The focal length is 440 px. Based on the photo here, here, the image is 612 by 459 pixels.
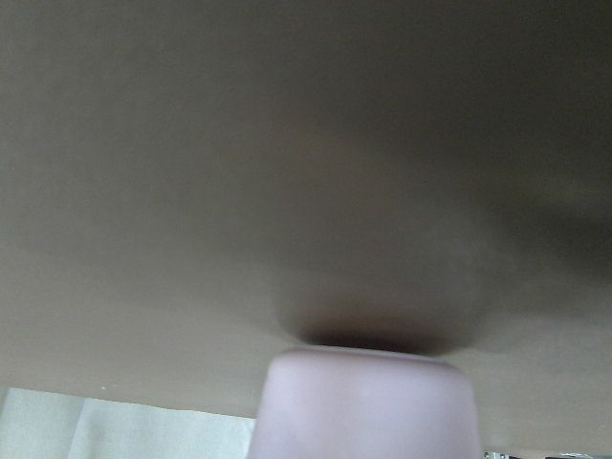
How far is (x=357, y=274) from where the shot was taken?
0.082 meters

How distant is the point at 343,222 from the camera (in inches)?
2.50

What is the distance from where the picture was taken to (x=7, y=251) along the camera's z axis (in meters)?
0.091

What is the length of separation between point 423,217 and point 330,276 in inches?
1.13

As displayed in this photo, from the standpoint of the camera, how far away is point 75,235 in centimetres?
7.9

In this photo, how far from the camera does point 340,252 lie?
0.074 m

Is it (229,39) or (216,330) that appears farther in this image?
(216,330)

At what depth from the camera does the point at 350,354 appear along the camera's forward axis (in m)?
0.102

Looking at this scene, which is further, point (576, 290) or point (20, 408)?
point (20, 408)

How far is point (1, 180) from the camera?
0.063 meters

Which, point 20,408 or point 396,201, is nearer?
point 396,201

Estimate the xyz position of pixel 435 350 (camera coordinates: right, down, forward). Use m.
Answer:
(0.037, 0.034, 0.129)

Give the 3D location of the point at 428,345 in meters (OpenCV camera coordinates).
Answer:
(0.034, 0.032, 0.125)

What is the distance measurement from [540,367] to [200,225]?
11.8cm

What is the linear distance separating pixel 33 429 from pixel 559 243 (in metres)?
1.303

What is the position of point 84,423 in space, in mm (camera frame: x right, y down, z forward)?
(-518, 446, 1035)

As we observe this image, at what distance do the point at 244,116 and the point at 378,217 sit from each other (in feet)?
0.081

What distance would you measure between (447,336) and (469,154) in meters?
0.077

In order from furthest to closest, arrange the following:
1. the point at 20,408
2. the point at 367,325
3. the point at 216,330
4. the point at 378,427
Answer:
the point at 20,408 → the point at 216,330 → the point at 367,325 → the point at 378,427

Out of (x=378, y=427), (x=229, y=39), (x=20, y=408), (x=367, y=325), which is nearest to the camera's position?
(x=229, y=39)

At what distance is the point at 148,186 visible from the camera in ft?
0.197

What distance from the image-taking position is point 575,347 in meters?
0.111

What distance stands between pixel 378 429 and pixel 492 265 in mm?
43
